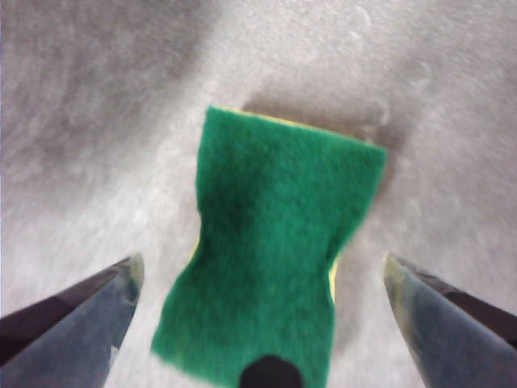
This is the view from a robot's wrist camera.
Question: My fingers need to get to the sponge at pixel x=286, y=187. Left or right, up or down, forward or back, by how much each, in m? Digits only. Use signs: + is right and up and forward.
Answer: (+0.008, +0.029, +0.003)

